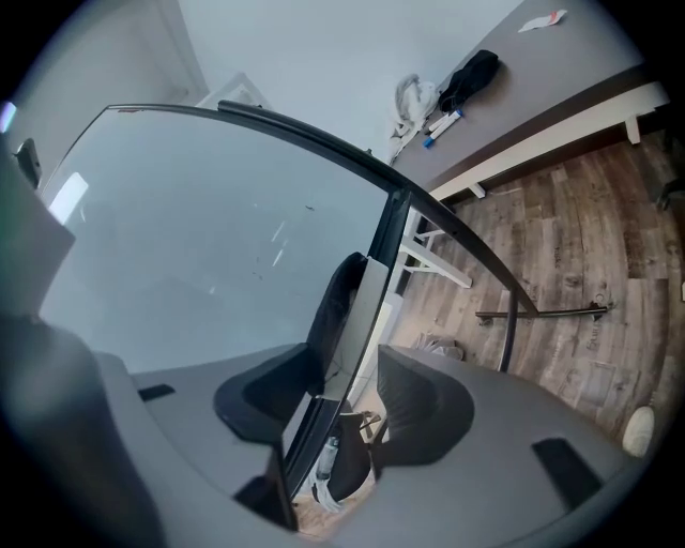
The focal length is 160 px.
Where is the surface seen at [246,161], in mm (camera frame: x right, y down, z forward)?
(-125, -139, 167)

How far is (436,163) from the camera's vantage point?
0.30 meters

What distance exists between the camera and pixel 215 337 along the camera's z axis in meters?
0.13

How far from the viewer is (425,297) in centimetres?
116.1

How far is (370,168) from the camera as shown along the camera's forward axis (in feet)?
0.69

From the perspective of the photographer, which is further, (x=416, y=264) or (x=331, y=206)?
(x=416, y=264)

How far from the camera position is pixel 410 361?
0.235 ft

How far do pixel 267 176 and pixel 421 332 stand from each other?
3.977 feet

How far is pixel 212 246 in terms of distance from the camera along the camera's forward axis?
14.2 centimetres

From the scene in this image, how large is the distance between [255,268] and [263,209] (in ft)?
0.22

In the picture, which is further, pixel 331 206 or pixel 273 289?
pixel 331 206

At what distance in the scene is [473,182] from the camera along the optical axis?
0.25m

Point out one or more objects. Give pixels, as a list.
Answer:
- eraser [334, 311]

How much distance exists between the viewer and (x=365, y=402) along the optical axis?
108.8 cm

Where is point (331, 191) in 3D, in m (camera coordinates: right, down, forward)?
(-0.016, -0.098, 0.192)

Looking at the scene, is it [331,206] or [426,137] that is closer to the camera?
[331,206]

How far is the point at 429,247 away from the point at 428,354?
1.44 m

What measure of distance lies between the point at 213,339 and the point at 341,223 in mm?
188
